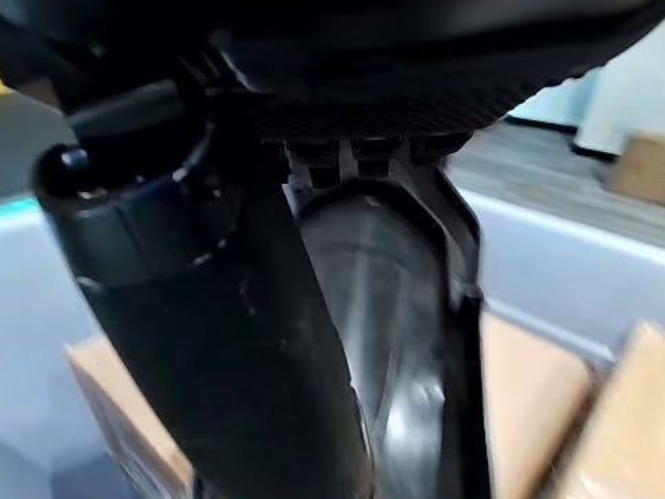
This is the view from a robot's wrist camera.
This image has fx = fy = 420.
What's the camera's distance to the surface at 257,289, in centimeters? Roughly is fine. 6 centimeters.
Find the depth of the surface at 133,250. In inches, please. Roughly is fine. 2 inches.
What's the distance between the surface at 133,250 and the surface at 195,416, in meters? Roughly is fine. 0.03 meters.
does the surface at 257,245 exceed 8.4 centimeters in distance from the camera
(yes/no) No.
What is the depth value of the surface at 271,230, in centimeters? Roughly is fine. 6 centimeters.
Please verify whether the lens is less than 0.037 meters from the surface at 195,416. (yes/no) No.
